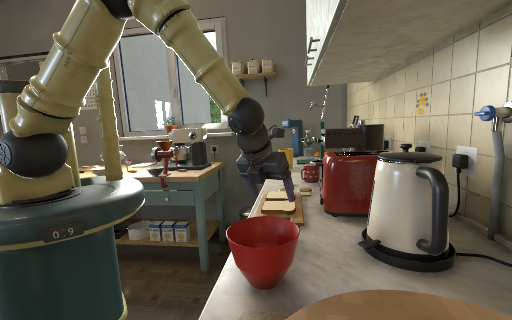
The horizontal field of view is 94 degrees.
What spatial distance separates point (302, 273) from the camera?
48.1 cm

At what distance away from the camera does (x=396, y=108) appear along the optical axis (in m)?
1.123

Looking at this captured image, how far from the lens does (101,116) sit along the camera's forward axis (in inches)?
26.69

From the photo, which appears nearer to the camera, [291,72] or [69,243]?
[69,243]

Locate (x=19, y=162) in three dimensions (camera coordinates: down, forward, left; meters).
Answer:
(0.005, 0.476, 0.469)

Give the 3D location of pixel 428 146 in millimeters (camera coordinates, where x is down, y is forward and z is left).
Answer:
(-48, 861, -619)

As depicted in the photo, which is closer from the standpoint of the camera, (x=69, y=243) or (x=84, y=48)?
(x=84, y=48)

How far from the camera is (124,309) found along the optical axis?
29.90 inches

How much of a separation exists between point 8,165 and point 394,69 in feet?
4.567

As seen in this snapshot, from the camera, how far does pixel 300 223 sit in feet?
2.286

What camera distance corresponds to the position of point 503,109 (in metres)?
0.525

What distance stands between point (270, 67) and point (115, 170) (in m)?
1.720

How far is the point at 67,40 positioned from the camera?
1.358 ft

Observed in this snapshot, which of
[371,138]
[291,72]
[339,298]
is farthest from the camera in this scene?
[291,72]

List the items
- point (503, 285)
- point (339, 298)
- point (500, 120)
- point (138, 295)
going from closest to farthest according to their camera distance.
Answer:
point (339, 298) → point (503, 285) → point (500, 120) → point (138, 295)

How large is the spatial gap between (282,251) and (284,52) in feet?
6.975

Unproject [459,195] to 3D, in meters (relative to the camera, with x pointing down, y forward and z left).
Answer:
(0.101, 0.681, -0.578)

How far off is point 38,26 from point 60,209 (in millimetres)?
3184

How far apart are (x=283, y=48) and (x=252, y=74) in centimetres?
39.1

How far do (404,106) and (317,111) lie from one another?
1198mm

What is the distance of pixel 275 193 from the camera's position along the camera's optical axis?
95.8cm

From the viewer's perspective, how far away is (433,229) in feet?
1.353

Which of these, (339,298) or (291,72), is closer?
(339,298)
